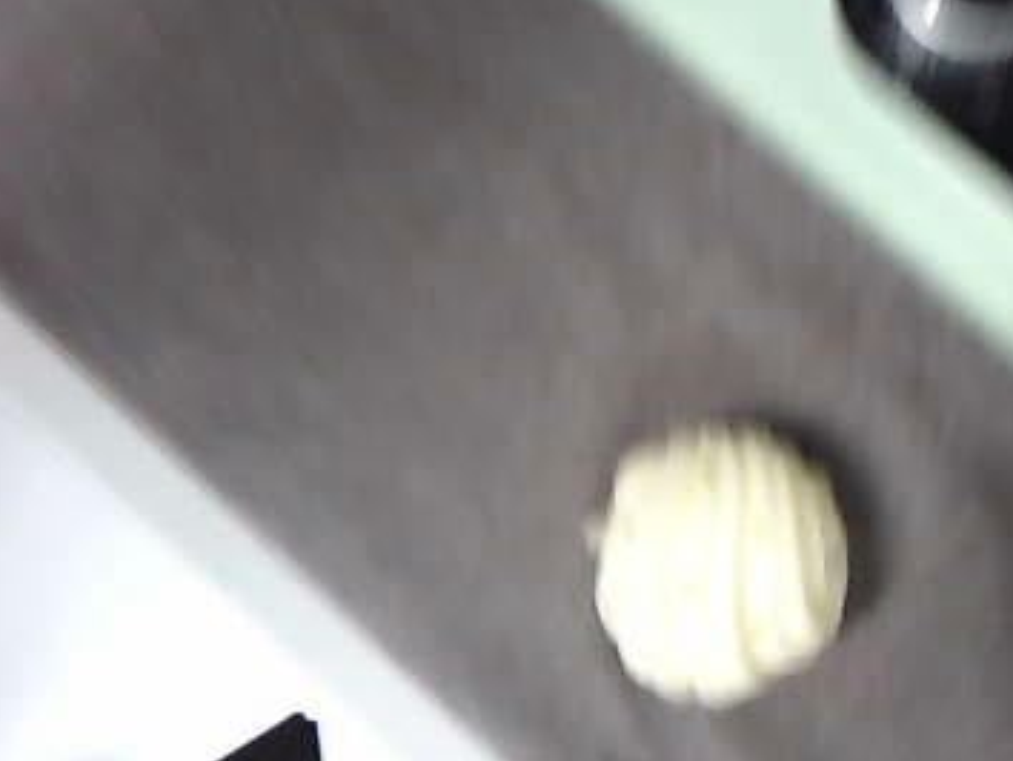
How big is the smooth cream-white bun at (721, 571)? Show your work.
True size ≈ 5.8 cm
Opposite edges: (721, 424), (721, 705)
Size in the image = 705 - 424 = 281 px
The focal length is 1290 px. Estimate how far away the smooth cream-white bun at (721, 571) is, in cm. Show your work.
Depth = focal length × true size / size in the image = 1290 × 5.8 / 281 = 26.6 cm
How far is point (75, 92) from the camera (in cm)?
30.7
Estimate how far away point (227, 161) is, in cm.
30.2
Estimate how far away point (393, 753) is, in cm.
29.9
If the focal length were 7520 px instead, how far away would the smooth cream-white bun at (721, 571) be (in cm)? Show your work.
Depth = focal length × true size / size in the image = 7520 × 5.8 / 281 = 155.2 cm
